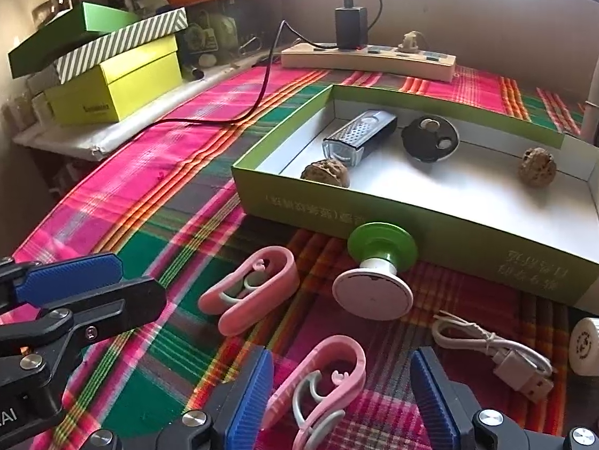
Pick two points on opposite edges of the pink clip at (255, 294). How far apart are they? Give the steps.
Physical size ≈ 2.5 cm
Opposite edges: (236, 269), (269, 312)
Size in pixels = sqrt((269 - 236)^2 + (312 - 269)^2) = 54 px
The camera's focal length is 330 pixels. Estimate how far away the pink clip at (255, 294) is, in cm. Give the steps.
Depth = focal length * physical size / size in pixels = 330 * 2.5 / 54 = 15.3 cm
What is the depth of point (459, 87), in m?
0.355
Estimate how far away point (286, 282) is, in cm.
14.7
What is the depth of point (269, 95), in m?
0.339
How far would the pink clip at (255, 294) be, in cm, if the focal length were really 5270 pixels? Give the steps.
Depth = focal length * physical size / size in pixels = 5270 * 2.5 / 54 = 244.0 cm
